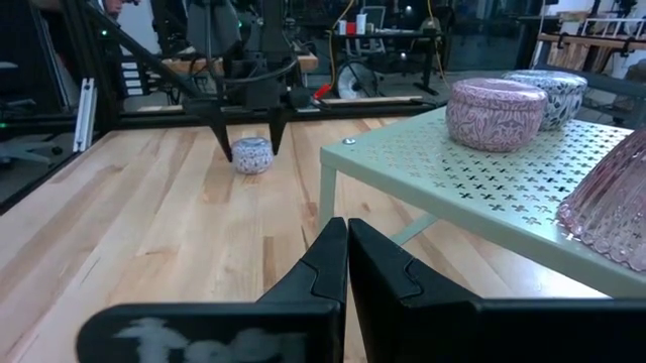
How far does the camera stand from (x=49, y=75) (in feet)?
9.209

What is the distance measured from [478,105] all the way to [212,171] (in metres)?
0.400

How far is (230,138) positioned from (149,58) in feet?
0.734

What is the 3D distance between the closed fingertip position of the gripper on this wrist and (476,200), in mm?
94

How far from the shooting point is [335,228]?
0.095m

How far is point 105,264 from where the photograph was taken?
1.057 ft

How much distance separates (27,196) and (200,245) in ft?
0.948

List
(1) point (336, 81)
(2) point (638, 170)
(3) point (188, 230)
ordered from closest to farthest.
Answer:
1. (2) point (638, 170)
2. (3) point (188, 230)
3. (1) point (336, 81)

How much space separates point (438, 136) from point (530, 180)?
0.261ft

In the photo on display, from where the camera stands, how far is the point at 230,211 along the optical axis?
16.07 inches

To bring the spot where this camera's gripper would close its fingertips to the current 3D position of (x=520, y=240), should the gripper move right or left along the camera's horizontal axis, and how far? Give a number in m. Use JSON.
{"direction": "right", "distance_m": 0.079}

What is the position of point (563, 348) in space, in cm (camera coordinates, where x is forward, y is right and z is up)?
(3.6, 2.7, -1.9)

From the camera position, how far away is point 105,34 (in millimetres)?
619

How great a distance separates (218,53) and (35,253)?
0.287 m

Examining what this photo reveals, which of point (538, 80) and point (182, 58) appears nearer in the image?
point (538, 80)

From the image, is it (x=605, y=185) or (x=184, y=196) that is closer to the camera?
(x=605, y=185)

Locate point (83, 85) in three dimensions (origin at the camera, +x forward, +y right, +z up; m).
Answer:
(0.621, -0.455, 0.180)

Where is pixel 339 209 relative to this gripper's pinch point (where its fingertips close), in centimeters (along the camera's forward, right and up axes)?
(30.6, 1.2, -1.9)

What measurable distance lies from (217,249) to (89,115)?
1.530 feet

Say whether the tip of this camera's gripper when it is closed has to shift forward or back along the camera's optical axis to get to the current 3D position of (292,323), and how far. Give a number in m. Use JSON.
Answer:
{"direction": "back", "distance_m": 0.075}

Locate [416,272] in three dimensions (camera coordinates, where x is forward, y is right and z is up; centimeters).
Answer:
(6.9, 2.0, -2.0)

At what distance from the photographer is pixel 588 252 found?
5.20 inches

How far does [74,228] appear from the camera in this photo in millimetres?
375

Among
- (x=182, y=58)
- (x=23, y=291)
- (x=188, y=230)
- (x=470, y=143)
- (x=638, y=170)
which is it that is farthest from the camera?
(x=182, y=58)

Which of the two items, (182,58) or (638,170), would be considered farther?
(182,58)

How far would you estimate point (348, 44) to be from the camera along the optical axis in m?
3.766

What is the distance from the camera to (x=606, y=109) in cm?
286.5
